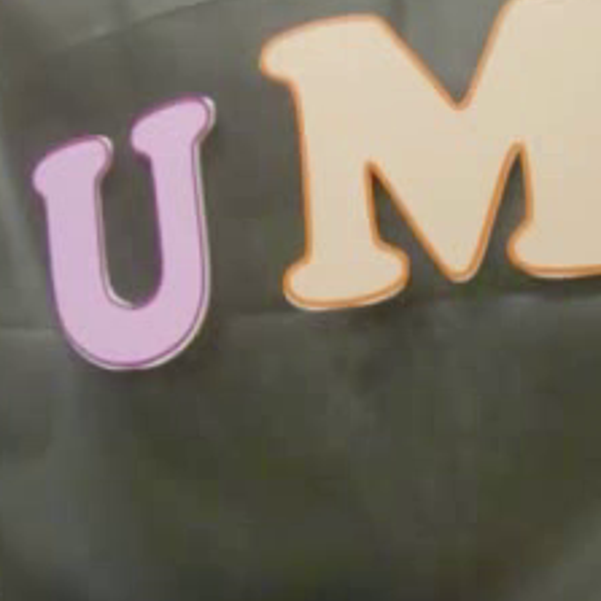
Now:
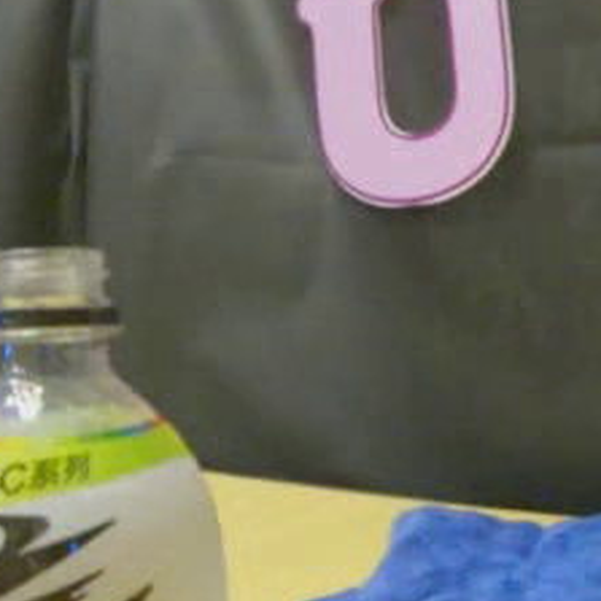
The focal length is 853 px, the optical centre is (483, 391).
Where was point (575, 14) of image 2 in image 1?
[261, 189]
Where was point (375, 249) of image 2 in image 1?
[105, 407]
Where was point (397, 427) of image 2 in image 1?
[135, 564]
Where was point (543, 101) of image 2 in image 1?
[233, 273]
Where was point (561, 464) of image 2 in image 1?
[274, 591]
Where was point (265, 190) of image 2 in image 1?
[9, 354]
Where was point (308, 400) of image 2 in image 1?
[60, 543]
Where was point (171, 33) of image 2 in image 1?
out of view
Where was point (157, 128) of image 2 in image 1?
out of view
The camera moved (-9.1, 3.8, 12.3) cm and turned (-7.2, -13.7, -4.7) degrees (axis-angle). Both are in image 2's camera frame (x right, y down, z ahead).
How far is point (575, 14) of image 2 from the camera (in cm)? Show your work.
In image 1: (261, 189)
Lens distortion: too large to triangulate
Depth ≈ 69.6 cm
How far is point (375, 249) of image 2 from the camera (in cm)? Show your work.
In image 1: (105, 407)
Lens distortion: too large to triangulate
Depth ≈ 82.5 cm
